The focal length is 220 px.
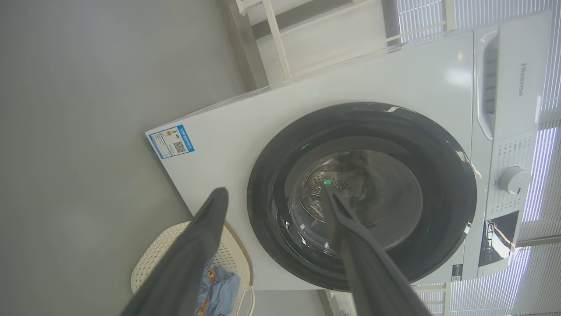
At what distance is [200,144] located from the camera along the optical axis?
1.547ft

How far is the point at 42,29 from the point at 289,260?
69.2 centimetres

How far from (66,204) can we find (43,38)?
30.3 cm

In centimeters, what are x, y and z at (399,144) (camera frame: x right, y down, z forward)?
(21.5, -1.4, 38.3)

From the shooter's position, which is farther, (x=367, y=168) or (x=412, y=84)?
(x=367, y=168)

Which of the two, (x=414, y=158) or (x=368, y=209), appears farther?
(x=368, y=209)

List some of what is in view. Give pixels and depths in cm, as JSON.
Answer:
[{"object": "control dial", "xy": [513, 180], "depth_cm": 40.1}]

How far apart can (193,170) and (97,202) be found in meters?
0.190

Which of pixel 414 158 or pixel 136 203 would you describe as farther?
pixel 136 203

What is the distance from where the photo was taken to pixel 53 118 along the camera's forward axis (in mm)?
367

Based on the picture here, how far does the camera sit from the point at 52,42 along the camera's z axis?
0.379 m

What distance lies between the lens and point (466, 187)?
1.269ft

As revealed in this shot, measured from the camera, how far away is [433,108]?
36.6 centimetres

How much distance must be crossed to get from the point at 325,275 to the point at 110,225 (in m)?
0.491

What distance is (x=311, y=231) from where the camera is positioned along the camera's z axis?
0.549 meters

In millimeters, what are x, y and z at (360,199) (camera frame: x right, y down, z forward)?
(191, 111, 507)

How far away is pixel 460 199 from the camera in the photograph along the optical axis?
1.306 feet

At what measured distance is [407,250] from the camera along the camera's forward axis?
1.557 ft
